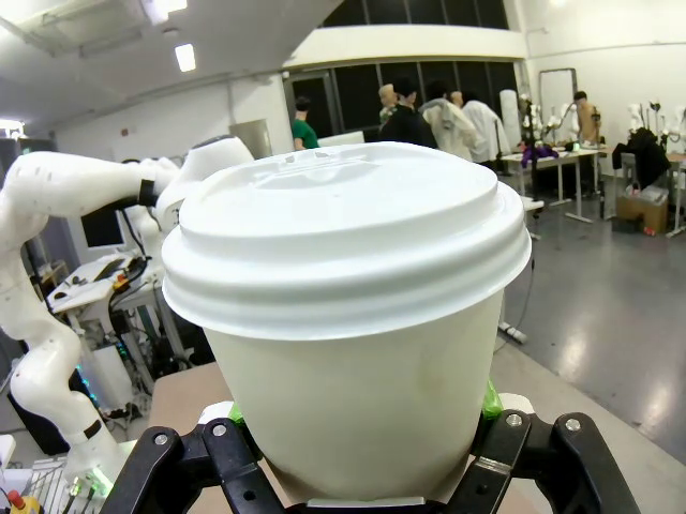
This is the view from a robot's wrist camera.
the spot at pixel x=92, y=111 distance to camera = 4.97 metres
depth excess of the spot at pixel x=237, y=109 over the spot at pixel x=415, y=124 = 2.87 metres
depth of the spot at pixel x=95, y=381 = 1.95 metres
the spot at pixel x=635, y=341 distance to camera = 1.89 metres
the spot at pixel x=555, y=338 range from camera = 2.16 metres
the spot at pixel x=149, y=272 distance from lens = 2.16 metres
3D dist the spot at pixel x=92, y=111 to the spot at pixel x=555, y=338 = 6.67 metres
